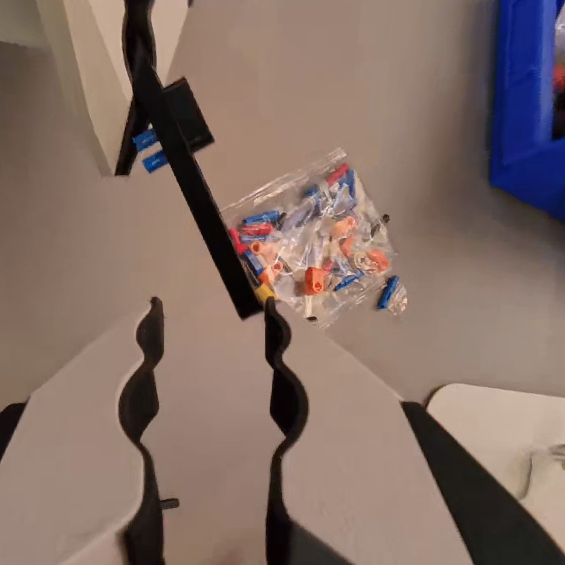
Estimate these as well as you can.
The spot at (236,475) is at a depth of 24 cm.
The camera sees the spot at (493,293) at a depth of 37 cm.
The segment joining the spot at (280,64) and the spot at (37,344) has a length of 23 cm.
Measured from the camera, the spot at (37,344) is 21 cm away.
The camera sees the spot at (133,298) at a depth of 24 cm.
